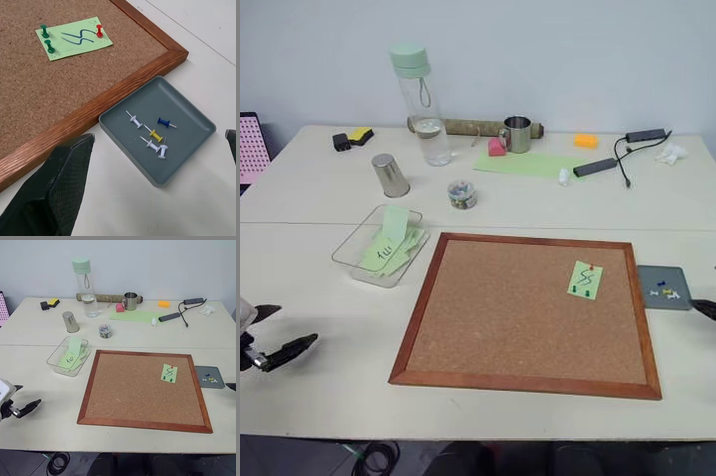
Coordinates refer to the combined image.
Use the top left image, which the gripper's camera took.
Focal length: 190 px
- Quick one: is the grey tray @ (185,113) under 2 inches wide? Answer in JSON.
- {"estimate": false}
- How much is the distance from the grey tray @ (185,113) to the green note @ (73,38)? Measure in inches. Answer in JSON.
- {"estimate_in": 6.2}
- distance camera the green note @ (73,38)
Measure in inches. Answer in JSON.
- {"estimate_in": 9.0}
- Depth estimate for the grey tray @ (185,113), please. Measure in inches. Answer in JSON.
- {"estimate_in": 8.5}
